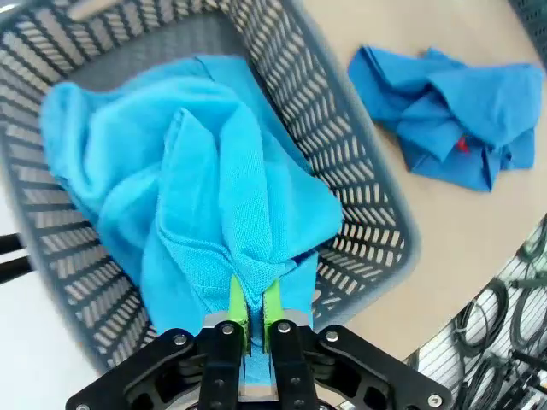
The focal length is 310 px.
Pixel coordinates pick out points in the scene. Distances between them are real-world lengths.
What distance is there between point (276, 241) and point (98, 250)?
16.6cm

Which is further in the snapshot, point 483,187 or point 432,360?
point 432,360

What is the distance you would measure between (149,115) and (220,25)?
6.40 inches

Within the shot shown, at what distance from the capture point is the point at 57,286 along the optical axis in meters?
0.152

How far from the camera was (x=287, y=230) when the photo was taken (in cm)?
16.5

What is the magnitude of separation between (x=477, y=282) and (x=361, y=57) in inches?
13.03

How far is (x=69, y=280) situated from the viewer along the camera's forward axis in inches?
6.61

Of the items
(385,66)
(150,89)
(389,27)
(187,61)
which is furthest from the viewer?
(389,27)

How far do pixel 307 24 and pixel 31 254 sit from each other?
0.226 m

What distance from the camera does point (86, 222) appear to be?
23.3cm

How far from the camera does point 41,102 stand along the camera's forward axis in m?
0.216

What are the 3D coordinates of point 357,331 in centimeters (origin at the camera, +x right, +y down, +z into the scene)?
(9.4, 14.0, 32.0)

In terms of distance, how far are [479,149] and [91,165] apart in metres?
0.419

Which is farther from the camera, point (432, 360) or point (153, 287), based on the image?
point (432, 360)

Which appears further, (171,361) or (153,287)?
(153,287)

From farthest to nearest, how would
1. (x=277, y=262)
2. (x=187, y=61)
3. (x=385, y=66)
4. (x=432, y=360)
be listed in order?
(x=432, y=360) → (x=385, y=66) → (x=187, y=61) → (x=277, y=262)

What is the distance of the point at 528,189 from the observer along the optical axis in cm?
38.2

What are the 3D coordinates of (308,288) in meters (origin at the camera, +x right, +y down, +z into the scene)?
(0.019, 0.045, 0.166)

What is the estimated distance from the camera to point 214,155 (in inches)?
7.11

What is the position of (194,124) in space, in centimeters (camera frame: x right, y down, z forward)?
(-4.9, -5.0, 18.2)

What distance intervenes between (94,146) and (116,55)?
0.464ft

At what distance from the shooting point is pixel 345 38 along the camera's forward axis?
1.040 ft

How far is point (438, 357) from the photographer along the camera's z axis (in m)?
0.510
